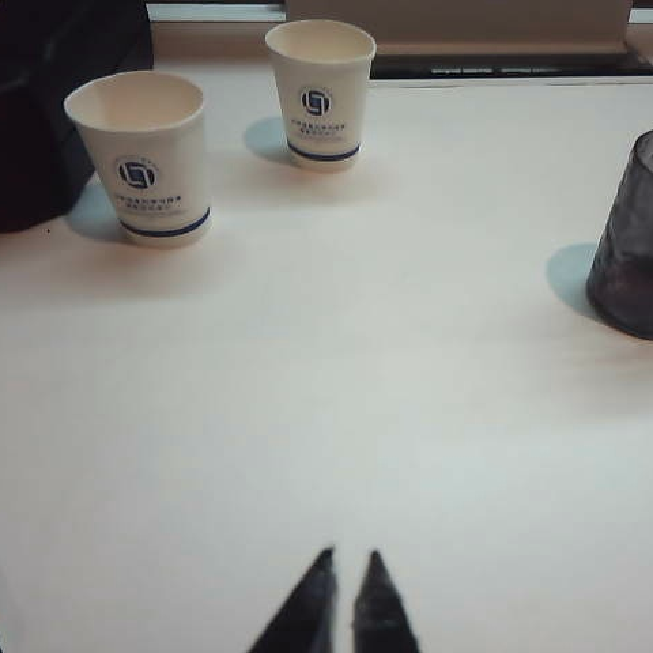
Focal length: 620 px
How far is the fingertip position from the black case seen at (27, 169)? Report lengths in cm. Roughly is fine.
around 38 cm
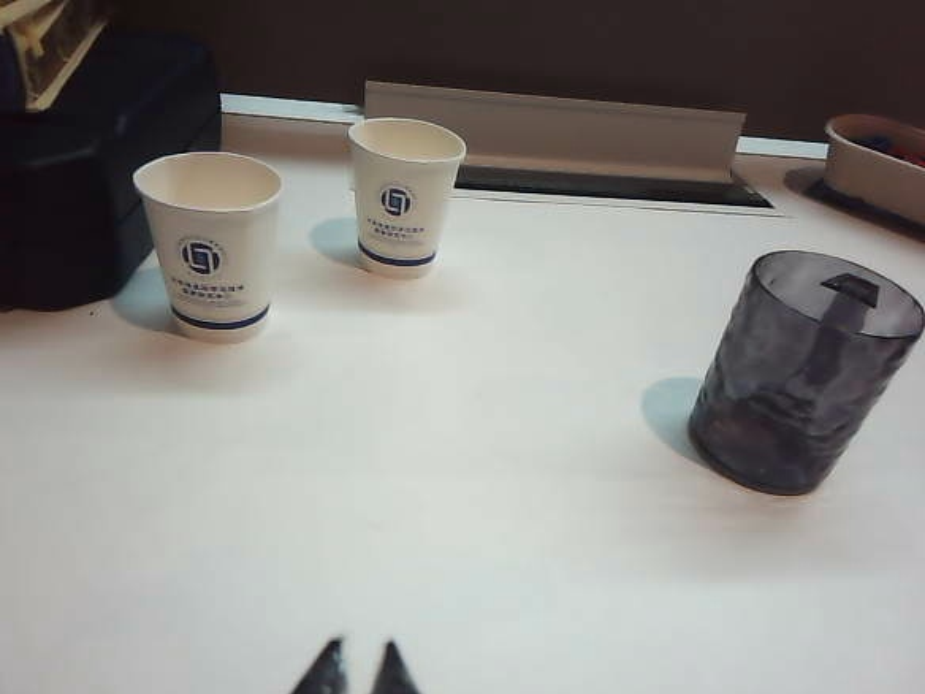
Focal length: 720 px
How far is the fingertip position from the black case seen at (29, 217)? Report lengths in cm. Roughly is fine.
around 37 cm
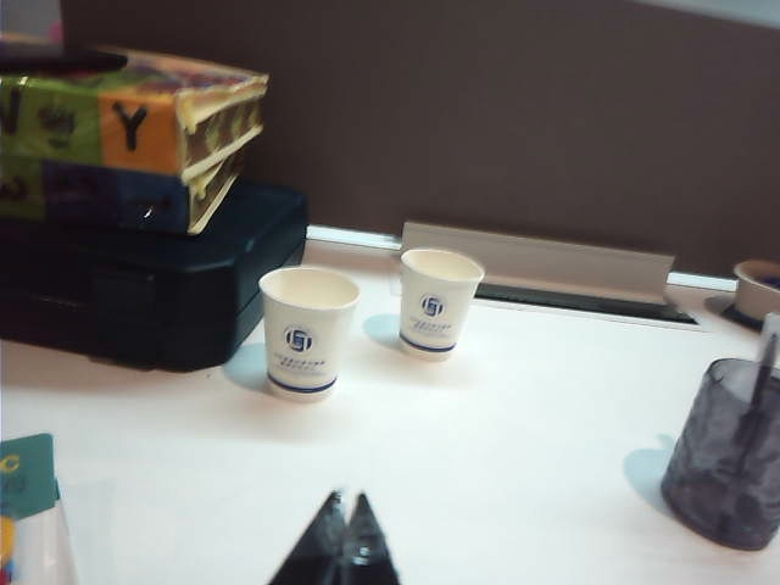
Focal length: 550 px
How far is the fingertip position from the black case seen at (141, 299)? Report lengths in cm. Roughly is fine.
around 36 cm
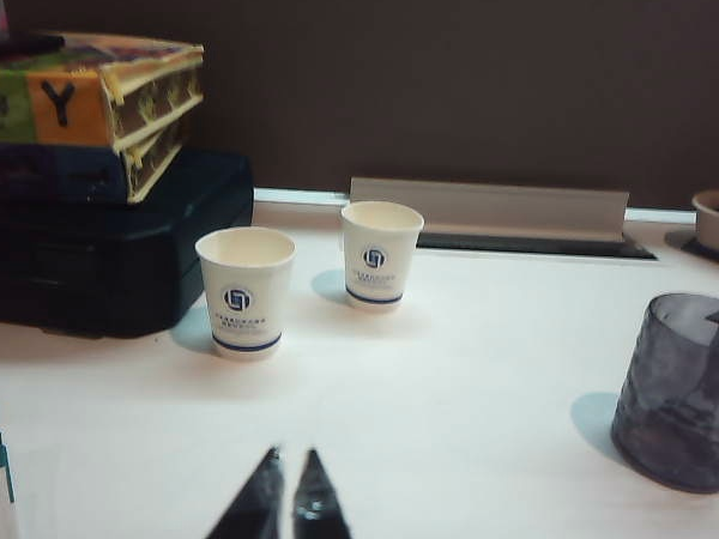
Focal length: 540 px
How far is the fingertip position from the black case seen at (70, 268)? Report lengths in cm. Roughly is fine.
around 38 cm
